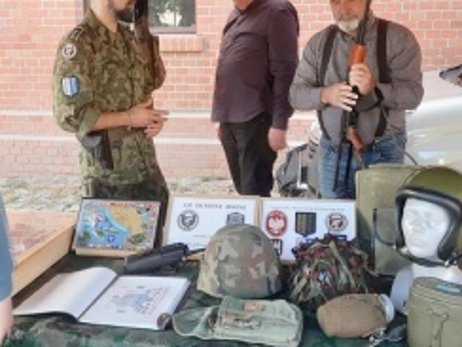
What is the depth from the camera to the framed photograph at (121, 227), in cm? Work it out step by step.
Edges: (75, 226), (157, 230)
Actual span parallel to the image plane ≈ 30.1 cm
Span in the image = √((157 - 75)² + (230 - 226)²) = 82 px
Focal length ≈ 630 px
Depth = focal length × actual span / span in the image = 630 × 30.1 / 82 = 231.3 cm
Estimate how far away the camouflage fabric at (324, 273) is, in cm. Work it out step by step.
Edges: (290, 273), (369, 273)
Actual span parallel to the image plane ≈ 22.7 cm
Span in the image = 369 - 290 = 79 px
Depth = focal length × actual span / span in the image = 630 × 22.7 / 79 = 181.0 cm
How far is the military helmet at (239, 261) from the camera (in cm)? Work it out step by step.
Edges: (199, 261), (279, 261)
Actual span parallel to the image plane ≈ 23.6 cm
Span in the image = 279 - 199 = 80 px
Depth = focal length × actual span / span in the image = 630 × 23.6 / 80 = 185.8 cm
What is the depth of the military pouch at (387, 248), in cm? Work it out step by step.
Edges: (388, 209), (391, 275)
Actual span parallel to the image plane ≈ 20.9 cm
Span in the image = √((391 - 388)² + (275 - 209)²) = 66 px
Depth = focal length × actual span / span in the image = 630 × 20.9 / 66 = 199.5 cm
